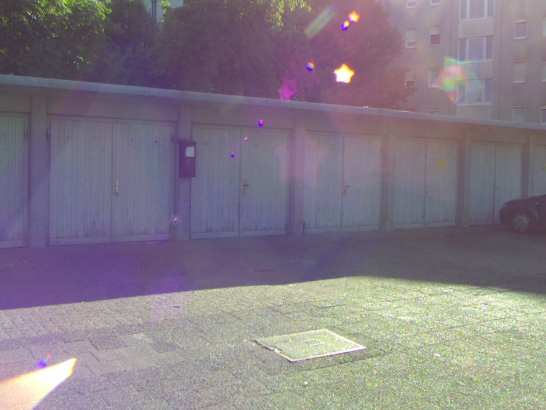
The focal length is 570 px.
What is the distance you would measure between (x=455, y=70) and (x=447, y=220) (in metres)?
26.2

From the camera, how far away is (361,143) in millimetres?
13943

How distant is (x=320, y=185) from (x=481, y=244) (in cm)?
350

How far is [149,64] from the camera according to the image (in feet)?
71.1

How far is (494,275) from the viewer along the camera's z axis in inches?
338

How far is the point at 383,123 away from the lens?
1418 cm

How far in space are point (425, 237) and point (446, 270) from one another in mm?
4291

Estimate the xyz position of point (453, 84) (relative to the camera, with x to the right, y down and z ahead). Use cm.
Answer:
(1179, -769, 3954)

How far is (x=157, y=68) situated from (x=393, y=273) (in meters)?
14.6

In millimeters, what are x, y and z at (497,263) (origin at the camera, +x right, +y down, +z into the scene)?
(3519, 879, 9687)

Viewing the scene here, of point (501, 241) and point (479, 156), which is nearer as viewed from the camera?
point (501, 241)

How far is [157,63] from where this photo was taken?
24409mm

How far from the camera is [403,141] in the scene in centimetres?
1478

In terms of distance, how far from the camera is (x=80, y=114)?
9933 mm

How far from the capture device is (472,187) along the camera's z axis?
16.1 metres

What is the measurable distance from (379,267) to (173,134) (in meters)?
4.64

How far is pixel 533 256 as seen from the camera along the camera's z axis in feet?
34.7

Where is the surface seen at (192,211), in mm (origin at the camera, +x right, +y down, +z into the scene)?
(-1633, 126, 11424)

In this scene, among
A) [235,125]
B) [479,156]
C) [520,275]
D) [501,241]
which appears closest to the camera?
[520,275]

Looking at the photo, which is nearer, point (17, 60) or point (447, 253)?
point (447, 253)

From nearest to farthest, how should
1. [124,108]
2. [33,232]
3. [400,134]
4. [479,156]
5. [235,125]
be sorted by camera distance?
1. [33,232]
2. [124,108]
3. [235,125]
4. [400,134]
5. [479,156]

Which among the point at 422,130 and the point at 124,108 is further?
the point at 422,130

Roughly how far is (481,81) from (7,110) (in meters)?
38.3
